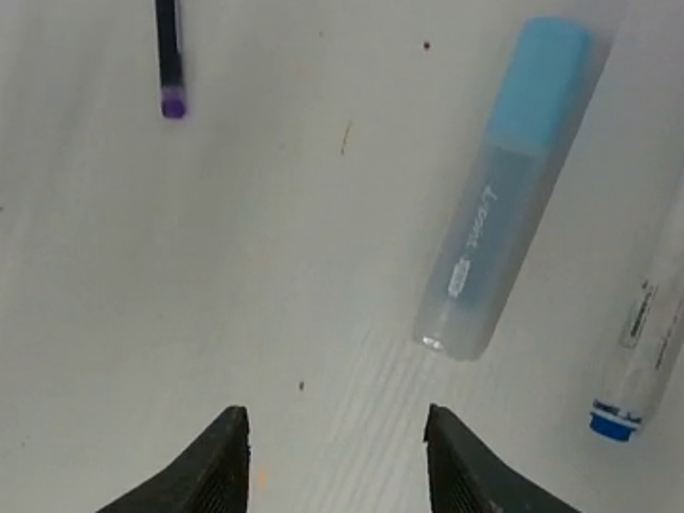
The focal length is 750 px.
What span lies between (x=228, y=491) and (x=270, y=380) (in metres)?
0.180

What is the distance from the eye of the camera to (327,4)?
0.306 metres

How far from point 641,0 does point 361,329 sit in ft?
0.487

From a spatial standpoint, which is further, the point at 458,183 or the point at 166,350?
the point at 166,350

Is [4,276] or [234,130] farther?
[4,276]

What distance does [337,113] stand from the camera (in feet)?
0.974

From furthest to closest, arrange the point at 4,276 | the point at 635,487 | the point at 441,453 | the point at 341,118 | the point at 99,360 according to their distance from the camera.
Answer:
the point at 4,276
the point at 99,360
the point at 341,118
the point at 635,487
the point at 441,453

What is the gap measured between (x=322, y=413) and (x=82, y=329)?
124 millimetres

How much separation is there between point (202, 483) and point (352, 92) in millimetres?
218

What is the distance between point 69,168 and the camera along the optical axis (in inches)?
13.75

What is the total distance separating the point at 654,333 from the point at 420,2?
0.150m

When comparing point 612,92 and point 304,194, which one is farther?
point 304,194

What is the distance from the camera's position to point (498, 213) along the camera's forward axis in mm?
250

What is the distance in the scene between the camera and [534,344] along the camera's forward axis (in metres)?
0.253

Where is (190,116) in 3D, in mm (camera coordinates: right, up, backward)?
(-65, 59, -325)

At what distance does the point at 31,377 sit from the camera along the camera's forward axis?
342mm

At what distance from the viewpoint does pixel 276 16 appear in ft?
1.032

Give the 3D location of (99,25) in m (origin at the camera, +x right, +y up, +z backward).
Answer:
(-0.112, 0.106, -0.354)

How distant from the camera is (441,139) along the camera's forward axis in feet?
0.911

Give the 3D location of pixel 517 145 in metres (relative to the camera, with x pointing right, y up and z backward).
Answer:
(0.058, 0.037, -0.250)

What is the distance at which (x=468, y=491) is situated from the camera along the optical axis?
3.85 inches

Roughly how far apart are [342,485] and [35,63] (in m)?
0.251

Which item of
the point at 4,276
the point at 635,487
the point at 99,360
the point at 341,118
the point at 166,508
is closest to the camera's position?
the point at 166,508
